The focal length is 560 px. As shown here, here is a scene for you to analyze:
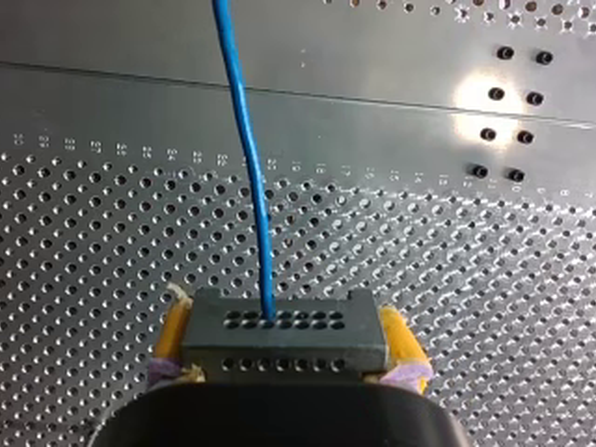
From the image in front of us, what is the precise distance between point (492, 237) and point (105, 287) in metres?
0.330

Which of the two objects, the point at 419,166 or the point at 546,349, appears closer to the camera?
the point at 419,166

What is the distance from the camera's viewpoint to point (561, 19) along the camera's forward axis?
16.84 inches

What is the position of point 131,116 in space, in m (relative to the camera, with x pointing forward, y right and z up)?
(0.434, -0.130, 0.083)

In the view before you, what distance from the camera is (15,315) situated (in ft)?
1.573

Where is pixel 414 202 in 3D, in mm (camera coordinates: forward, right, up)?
(463, 95, 17)

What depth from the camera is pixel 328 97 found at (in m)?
0.438

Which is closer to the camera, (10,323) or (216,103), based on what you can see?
(216,103)

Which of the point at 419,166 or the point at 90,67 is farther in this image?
the point at 419,166

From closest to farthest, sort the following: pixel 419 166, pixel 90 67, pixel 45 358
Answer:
pixel 90 67
pixel 419 166
pixel 45 358

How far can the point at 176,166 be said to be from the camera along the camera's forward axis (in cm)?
44.7

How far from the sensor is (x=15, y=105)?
0.428 meters

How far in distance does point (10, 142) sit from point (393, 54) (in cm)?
30.4

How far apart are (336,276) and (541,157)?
189mm

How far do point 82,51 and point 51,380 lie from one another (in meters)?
0.288

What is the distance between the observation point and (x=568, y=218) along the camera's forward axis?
1.551ft

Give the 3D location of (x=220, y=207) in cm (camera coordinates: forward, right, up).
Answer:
(45.8, -6.3, 1.3)

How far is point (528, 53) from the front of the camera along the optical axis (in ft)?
1.422

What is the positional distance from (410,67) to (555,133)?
0.418 feet

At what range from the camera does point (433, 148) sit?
0.451 m

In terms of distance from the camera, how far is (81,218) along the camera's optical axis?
45.5cm

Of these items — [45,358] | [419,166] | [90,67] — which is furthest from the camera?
[45,358]

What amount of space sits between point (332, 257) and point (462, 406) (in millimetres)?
192
